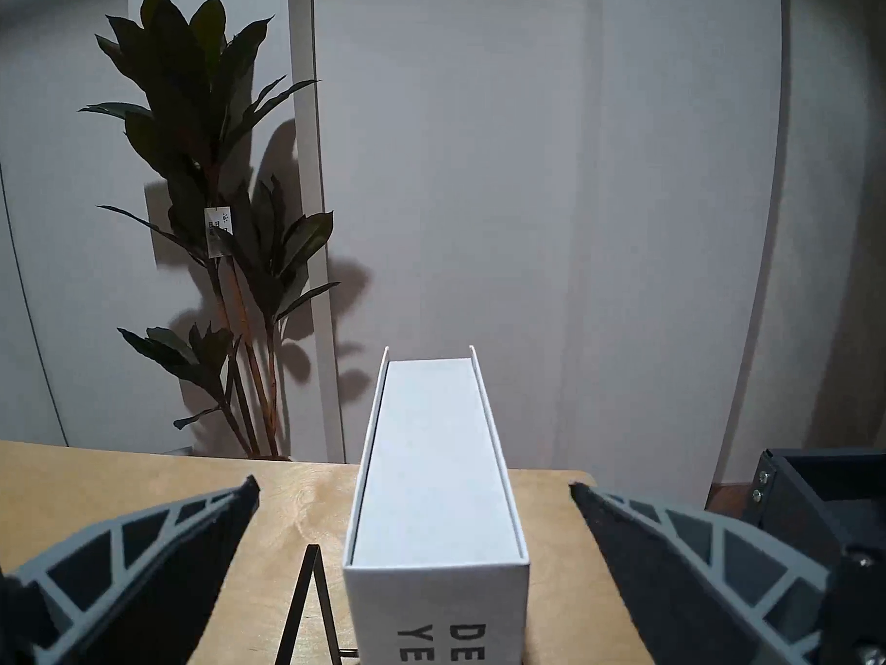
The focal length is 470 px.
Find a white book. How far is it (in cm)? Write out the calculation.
Pixel: (435, 555)
Edges: (347, 598), (527, 598)
Span in pixels = 527 − 347 = 180 px
Physical span ≈ 4.5 cm
Distance from the camera = focal length × physical span / span in pixels = 470 × 4.5 / 180 = 11.8 cm
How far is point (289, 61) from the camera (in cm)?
116.3
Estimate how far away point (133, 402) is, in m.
1.820
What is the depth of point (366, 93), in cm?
135.2
